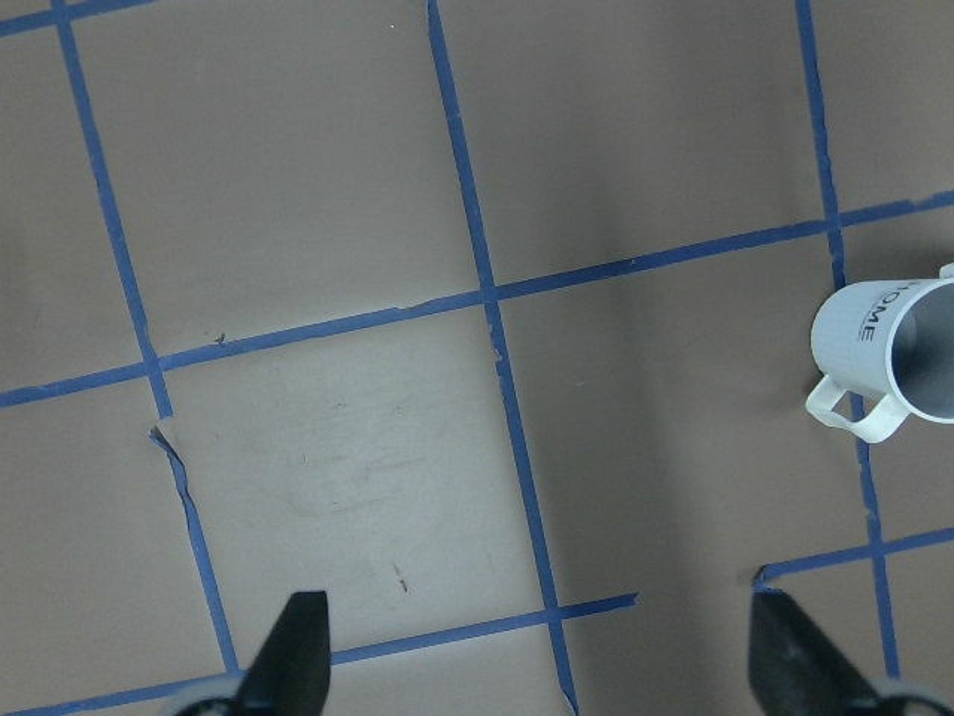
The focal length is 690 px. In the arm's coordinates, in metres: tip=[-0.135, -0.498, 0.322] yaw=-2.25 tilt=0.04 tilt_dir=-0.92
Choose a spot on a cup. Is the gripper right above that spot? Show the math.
Cup: pixel (883, 334)
Spot straight below the gripper: (498, 406)
Offset right in the image ≈ 0.217 m
Offset up in the image ≈ 0.050 m
Image right, in the arm's axes = (cos(yaw), sin(yaw)) = (cos(-2.25), sin(-2.25)) = (-0.628, -0.778)
Image up, in the arm's axes = (-sin(yaw), cos(yaw)) = (0.778, -0.628)
Move = offset right × image right + offset up × image up = 0.217 × (-0.628, -0.778) + 0.050 × (0.778, -0.628) = (-0.097, -0.200) m
Goal = tip + move = (-0.135, -0.498) + (-0.097, -0.200) = (-0.232, -0.698) m
Length of the move = √((-0.097)² + (-0.200)²) = 0.222 m
Lined up (within 0.02 m)? 0.222 ≥ 0.02, so no
